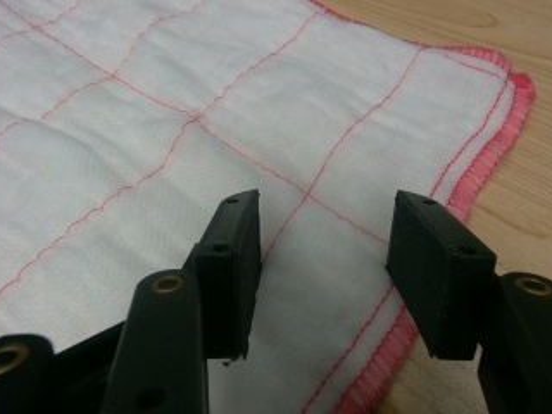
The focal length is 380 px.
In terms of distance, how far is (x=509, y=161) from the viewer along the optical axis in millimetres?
126

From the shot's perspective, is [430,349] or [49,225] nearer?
[430,349]

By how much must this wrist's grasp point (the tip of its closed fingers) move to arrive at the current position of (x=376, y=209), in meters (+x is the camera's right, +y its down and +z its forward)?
(0.020, -0.008, 0.007)

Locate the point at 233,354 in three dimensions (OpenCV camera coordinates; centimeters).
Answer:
(-0.8, 2.8, 7.2)

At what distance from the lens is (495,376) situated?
0.06m

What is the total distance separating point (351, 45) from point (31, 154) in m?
0.13

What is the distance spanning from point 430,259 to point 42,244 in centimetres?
11.0

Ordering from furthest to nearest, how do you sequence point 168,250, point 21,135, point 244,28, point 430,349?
point 244,28 → point 21,135 → point 168,250 → point 430,349

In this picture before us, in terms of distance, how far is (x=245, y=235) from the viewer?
79mm

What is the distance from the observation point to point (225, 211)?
86mm

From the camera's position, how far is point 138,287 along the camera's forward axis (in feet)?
0.22

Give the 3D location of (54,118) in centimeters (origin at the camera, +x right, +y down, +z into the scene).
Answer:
(-8.2, -3.3, 14.0)

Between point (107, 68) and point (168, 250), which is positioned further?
point (107, 68)

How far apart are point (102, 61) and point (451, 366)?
0.17 m

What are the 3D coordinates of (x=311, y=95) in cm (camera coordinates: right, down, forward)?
(1.4, -4.3, 14.3)

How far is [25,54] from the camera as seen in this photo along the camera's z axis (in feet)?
0.52

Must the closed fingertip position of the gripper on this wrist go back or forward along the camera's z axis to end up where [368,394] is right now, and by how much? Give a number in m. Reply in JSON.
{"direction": "back", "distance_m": 0.019}

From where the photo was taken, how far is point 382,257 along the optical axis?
0.11 metres

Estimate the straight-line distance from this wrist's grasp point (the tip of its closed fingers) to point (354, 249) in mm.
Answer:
12

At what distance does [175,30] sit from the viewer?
0.536 ft

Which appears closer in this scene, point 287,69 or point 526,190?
point 526,190

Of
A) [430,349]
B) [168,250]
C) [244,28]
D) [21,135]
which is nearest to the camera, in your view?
[430,349]

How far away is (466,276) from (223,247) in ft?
0.15

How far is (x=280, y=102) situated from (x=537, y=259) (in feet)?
0.33

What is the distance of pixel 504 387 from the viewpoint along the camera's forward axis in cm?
6.1

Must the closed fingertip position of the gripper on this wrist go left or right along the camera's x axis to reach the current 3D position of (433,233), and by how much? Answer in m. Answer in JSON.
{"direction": "right", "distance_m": 0.018}
